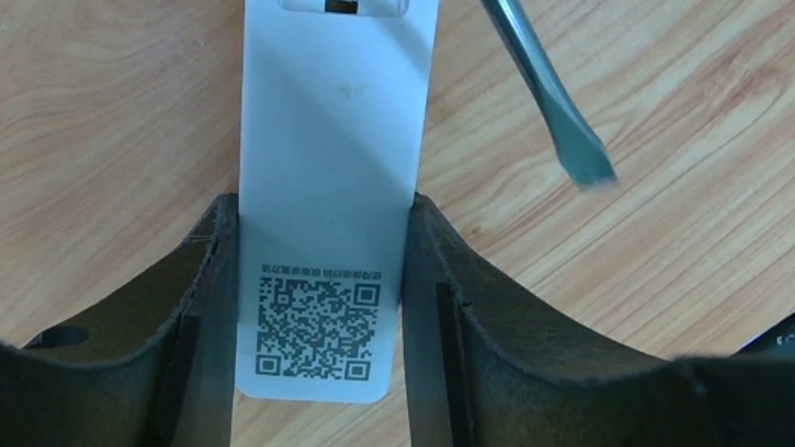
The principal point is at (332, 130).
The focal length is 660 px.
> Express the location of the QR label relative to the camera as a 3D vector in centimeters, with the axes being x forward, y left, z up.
[13.6, 0.3, -3.8]
